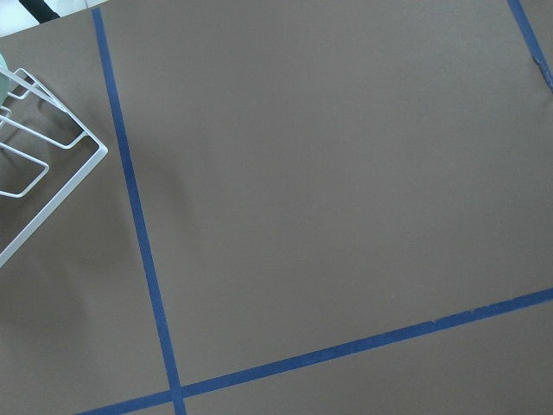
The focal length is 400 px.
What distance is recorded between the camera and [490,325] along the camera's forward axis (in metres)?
0.34

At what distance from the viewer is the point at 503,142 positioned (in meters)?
0.36

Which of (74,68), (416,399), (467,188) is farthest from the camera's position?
(74,68)

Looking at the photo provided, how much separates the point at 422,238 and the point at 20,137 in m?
0.41

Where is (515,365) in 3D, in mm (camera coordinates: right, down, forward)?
(199, 129, 333)

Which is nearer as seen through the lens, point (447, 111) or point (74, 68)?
point (447, 111)

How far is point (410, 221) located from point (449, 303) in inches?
3.04

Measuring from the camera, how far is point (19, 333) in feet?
1.25

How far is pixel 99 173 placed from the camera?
0.40 meters

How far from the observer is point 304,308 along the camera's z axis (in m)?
0.36

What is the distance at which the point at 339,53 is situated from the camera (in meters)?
0.39

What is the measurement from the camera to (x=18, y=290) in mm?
387

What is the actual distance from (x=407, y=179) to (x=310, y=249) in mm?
109

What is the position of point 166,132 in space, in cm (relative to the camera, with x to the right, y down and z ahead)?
(-10.9, -7.6, 39.6)

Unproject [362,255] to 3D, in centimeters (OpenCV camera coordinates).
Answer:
(7.6, 4.1, 35.9)

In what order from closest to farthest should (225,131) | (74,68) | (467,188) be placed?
(467,188) < (225,131) < (74,68)

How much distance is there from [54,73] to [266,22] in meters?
0.23

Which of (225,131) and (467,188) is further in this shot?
(225,131)

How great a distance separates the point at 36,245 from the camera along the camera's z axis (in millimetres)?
392

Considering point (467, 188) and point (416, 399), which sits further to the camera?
point (467, 188)

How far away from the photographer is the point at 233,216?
1.235ft

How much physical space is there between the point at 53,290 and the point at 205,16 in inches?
12.18

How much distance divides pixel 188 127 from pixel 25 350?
262 millimetres
